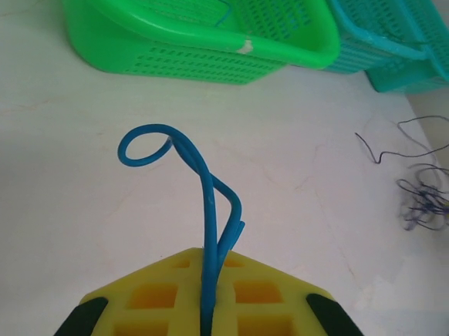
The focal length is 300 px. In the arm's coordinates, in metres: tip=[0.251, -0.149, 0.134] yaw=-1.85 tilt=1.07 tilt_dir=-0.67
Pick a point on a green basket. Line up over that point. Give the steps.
Green basket: pixel (187, 63)
Spot straight below the gripper: (94, 288)
Gap right in the picture ≈ 0.032 m
Gap up in the picture ≈ 0.158 m
Picture right, in the arm's axes = (cos(yaw), sin(yaw)) = (cos(-1.85), sin(-1.85)) = (-0.276, -0.961)
Picture up, in the arm's axes = (-sin(yaw), cos(yaw)) = (0.961, -0.276)
Move = gap right × picture right + gap up × picture up = 0.032 × (-0.276, -0.961) + 0.158 × (0.961, -0.276) = (0.143, -0.074) m
New position = tip + move = (0.251, -0.149) + (0.143, -0.074) = (0.394, -0.223) m
Length of the move = √(0.143² + (-0.074)²) = 0.161 m
Lined up before the move (within 0.02 m)? 0.161 ≥ 0.02, so no
